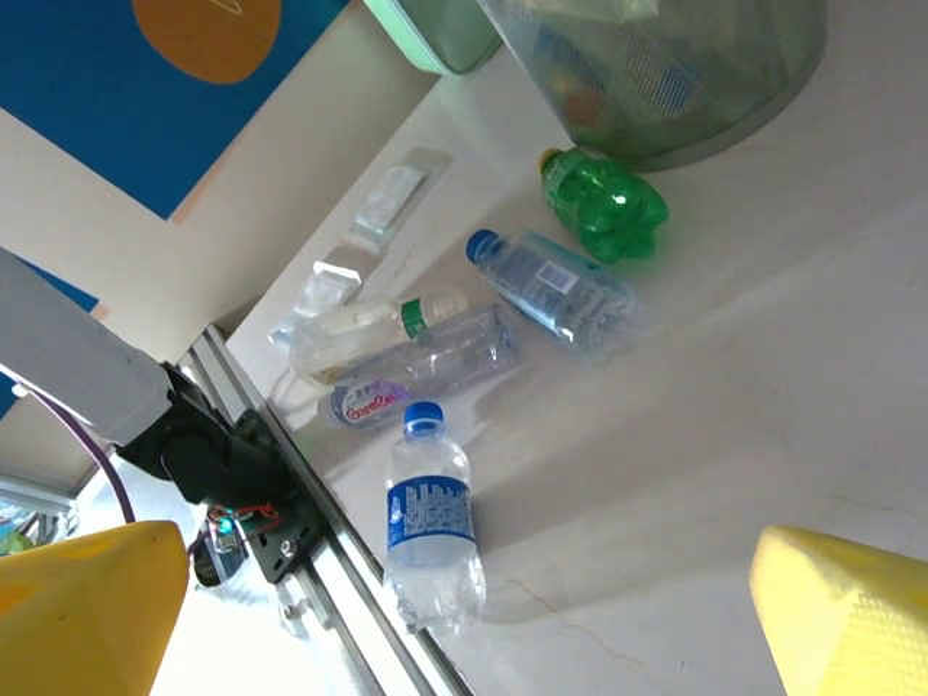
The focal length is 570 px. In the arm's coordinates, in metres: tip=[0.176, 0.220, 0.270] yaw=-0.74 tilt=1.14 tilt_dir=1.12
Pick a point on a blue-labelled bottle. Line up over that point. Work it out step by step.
Blue-labelled bottle: pixel (577, 300)
Going straight down, the gripper lands at: (745, 672)
Error right in the picture ≈ -0.042 m
Error up in the picture ≈ 0.212 m
Picture right, in the arm's axes = (cos(yaw), sin(yaw)) = (cos(-0.74), sin(-0.74)) = (0.738, -0.674)
Picture up, in the arm's axes = (-sin(yaw), cos(yaw)) = (0.674, 0.738)
Move = error right × picture right + error up × picture up = -0.042 × (0.738, -0.674) + 0.212 × (0.674, 0.738) = (0.112, 0.185) m
Target = tip + move = (0.176, 0.220) + (0.112, 0.185) = (0.288, 0.405) m
Length of the move = √(0.112² + 0.185²) = 0.216 m
Lined up to begin with (within 0.02 m)? 0.216 ≥ 0.02, so no
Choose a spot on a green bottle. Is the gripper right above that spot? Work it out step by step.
Green bottle: pixel (598, 199)
Going straight down, the gripper lands at: (745, 672)
Error right in the picture ≈ -0.013 m
Error up in the picture ≈ 0.282 m
Picture right, in the arm's axes = (cos(yaw), sin(yaw)) = (cos(-0.74), sin(-0.74)) = (0.738, -0.674)
Picture up, in the arm's axes = (-sin(yaw), cos(yaw)) = (0.674, 0.738)
Move = error right × picture right + error up × picture up = -0.013 × (0.738, -0.674) + 0.282 × (0.674, 0.738) = (0.180, 0.217) m
Target = tip + move = (0.176, 0.220) + (0.180, 0.217) = (0.356, 0.437) m
Length of the move = √(0.180² + 0.217²) = 0.282 m
Lined up (within 0.02 m)? 0.282 ≥ 0.02, so no
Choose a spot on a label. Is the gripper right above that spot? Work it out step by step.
Label: pixel (427, 506)
Going straight down, the gripper lands at: (745, 672)
Error right in the picture ≈ -0.157 m
Error up in the picture ≈ 0.095 m
Picture right, in the arm's axes = (cos(yaw), sin(yaw)) = (cos(-0.74), sin(-0.74)) = (0.738, -0.674)
Picture up, in the arm's axes = (-sin(yaw), cos(yaw)) = (0.674, 0.738)
Move = error right × picture right + error up × picture up = -0.157 × (0.738, -0.674) + 0.095 × (0.674, 0.738) = (-0.052, 0.176) m
Target = tip + move = (0.176, 0.220) + (-0.052, 0.176) = (0.124, 0.396) m
Length of the move = √((-0.052)² + 0.176²) = 0.184 m
Lined up (within 0.02 m)? 0.184 ≥ 0.02, so no
